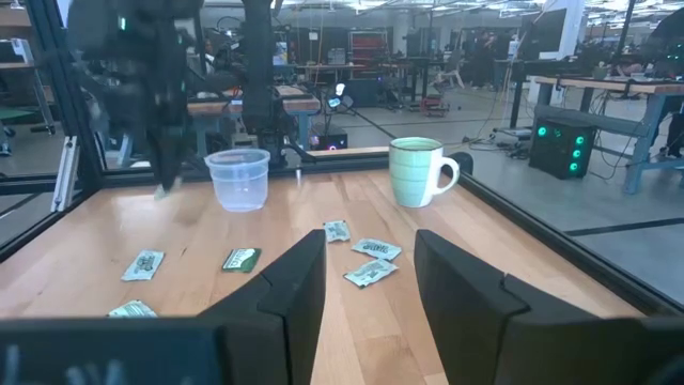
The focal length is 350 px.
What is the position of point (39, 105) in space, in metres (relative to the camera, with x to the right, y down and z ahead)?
(-3.521, -1.039, 4.054)

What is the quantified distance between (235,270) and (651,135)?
142.82 inches

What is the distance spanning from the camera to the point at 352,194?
0.655 meters

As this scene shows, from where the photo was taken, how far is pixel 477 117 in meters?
4.568

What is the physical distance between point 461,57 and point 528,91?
0.945 m

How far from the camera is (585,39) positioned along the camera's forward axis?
122.39 inches

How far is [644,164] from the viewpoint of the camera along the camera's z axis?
2931mm

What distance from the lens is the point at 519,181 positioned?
3.288 meters

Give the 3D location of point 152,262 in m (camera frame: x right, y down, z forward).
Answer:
(-0.240, 0.088, 0.446)

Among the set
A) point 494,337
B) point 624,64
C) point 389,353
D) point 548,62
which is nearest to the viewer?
point 494,337

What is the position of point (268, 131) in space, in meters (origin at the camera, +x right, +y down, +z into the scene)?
(-0.142, -0.127, 0.707)

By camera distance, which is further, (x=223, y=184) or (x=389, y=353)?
(x=223, y=184)

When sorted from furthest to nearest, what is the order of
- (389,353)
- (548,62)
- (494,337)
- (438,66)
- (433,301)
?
(438,66) > (548,62) > (389,353) > (433,301) > (494,337)

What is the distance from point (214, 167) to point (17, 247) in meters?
0.290

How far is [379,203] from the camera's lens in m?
0.614

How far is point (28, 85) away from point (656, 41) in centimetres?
614.1

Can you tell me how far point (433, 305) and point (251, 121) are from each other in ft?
2.114

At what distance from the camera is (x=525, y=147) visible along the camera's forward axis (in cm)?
383.3

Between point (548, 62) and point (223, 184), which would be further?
point (548, 62)

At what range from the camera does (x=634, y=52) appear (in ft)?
9.081

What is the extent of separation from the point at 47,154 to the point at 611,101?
549.3 centimetres

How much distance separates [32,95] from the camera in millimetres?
4006

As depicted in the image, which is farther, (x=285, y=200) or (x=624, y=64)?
(x=624, y=64)
